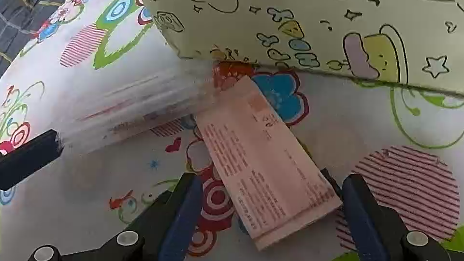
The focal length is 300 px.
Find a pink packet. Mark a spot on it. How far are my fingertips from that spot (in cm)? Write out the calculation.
Where the fingertips would meet: at (274, 187), depth ≈ 12.9 cm
Pink packet: at (278, 191), depth ≈ 12.0 cm
Ahead = object depth - fingertip depth = 12.0 - 12.9 = -0.9 cm
Right of the fingertips ≈ 0.2 cm
Down from the fingertips ≈ -0.1 cm
Straight-line distance = √(ahead² + right² + down²) = √((-0.9)² + 0.2² + (-0.1)²) = 0.9 cm
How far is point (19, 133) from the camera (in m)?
0.191
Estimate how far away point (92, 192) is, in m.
0.148
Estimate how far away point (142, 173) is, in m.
0.151
